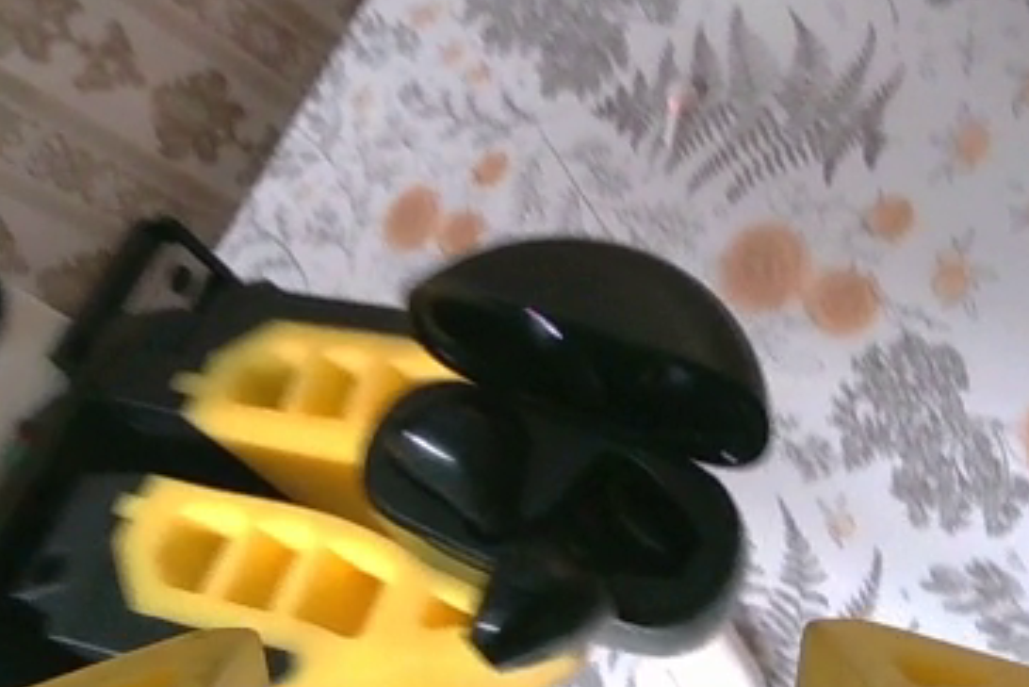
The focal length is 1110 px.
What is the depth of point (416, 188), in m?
0.625
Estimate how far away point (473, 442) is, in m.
0.130
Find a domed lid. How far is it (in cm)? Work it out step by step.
Location: (583, 326)
Opposite edges: (438, 272), (763, 395)
Span in pixels = √((763 − 438)² + (395 − 272)²) = 347 px
Real span ≈ 4.0 cm
Depth = focal length × real span ÷ span in pixels = 1110 × 4.0 ÷ 347 = 12.8 cm
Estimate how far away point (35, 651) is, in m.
0.162
